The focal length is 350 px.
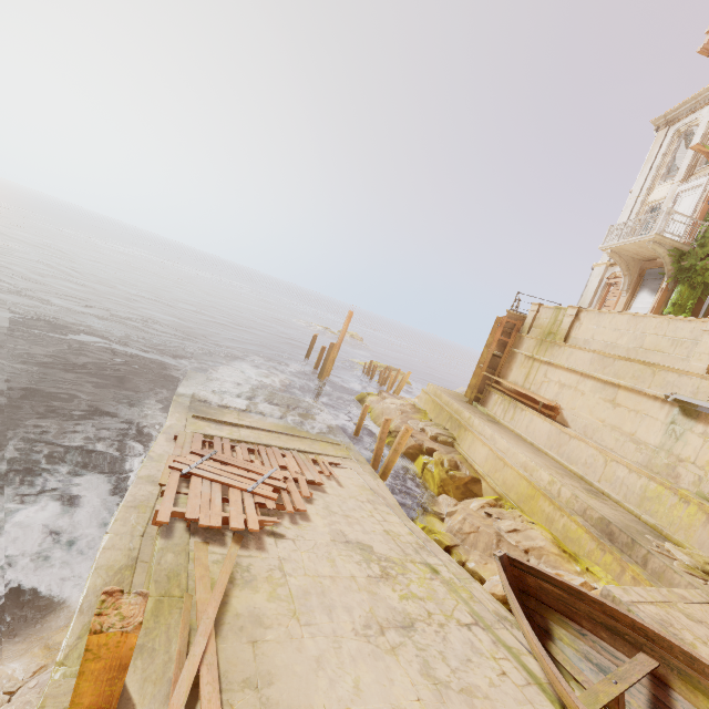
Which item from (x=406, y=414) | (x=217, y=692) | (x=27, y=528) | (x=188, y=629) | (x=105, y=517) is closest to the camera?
(x=217, y=692)

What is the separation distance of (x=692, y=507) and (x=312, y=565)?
9125 mm

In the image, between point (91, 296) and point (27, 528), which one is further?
point (91, 296)

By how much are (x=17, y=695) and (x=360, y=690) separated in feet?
12.9

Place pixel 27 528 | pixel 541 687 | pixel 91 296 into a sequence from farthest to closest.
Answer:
1. pixel 91 296
2. pixel 27 528
3. pixel 541 687

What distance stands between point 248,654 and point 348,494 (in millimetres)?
5944

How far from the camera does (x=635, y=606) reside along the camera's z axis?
17.3 ft

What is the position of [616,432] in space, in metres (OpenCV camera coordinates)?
(8.19, 2.44, 11.08)

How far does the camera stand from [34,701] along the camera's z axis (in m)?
3.89

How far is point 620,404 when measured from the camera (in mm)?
11219

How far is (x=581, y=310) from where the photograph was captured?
1412cm

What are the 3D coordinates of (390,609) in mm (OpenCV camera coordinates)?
(563, 3990, 5539)

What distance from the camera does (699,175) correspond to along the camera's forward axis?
16375 millimetres

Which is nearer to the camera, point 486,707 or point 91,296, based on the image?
point 486,707

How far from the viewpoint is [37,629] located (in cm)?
513

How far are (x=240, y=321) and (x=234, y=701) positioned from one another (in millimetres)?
41381

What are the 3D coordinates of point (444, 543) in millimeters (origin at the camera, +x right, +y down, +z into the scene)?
(2410, 5041, 9461)

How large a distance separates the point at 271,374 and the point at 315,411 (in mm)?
6435

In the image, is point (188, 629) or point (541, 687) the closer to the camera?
point (188, 629)

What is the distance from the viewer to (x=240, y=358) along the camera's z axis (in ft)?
85.9

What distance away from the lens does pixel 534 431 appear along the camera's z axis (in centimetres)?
1398

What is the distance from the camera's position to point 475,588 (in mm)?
6758

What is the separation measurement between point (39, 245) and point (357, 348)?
43.5 meters
